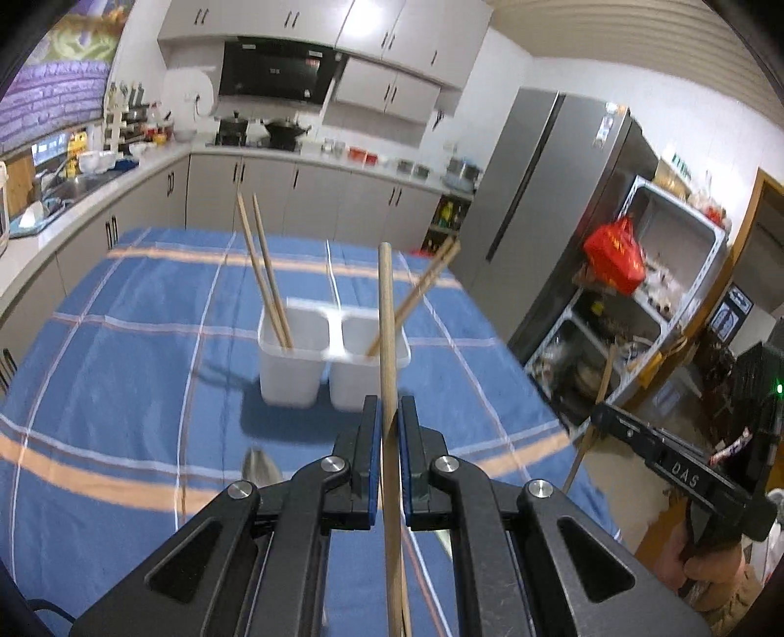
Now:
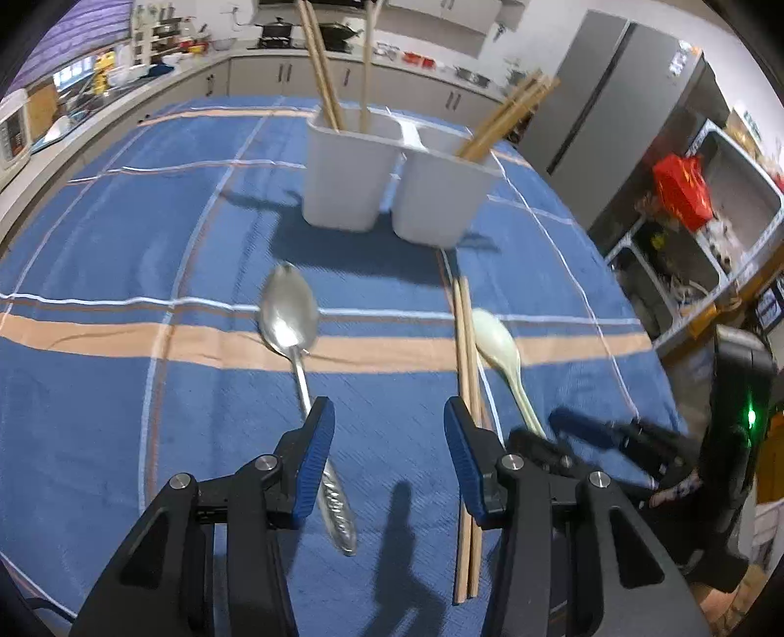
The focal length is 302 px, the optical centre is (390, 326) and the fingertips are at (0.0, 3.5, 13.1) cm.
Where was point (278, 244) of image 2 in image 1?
[246, 423]
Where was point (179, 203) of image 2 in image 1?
[160, 372]
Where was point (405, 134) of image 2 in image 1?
[331, 336]
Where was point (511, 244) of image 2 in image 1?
[430, 387]
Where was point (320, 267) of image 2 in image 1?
[279, 440]
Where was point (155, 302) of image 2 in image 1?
[164, 467]
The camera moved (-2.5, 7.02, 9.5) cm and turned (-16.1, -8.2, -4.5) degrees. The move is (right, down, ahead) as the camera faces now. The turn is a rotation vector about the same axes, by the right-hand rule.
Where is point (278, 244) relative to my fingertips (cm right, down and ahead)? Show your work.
Match in image 1: (246, 423)
Lens distortion: too large to triangulate
Depth by eye ≈ 22.0 cm
Right of the camera ≈ -8.9 cm
Down from the camera ≈ -6.5 cm
Offset = (right, down, depth) − fingertips = (-8.9, -6.5, 22.0) − (0.0, 3.5, 13.1) = (-8.9, -10.0, 8.9) cm
Is that point where the fingertips would close? no
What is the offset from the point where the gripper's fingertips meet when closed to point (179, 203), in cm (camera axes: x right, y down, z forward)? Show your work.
Match in image 1: (160, 372)
Lens distortion: too large to triangulate
Depth by eye ≈ 21.6 cm
Right of the camera ≈ -20.1 cm
Down from the camera ≈ -11.7 cm
Offset = (right, down, depth) − fingertips = (-20.1, -11.7, 21.6) − (0.0, 3.5, 13.1) = (-20.1, -15.2, 8.5) cm
Is that point where the fingertips would close? no
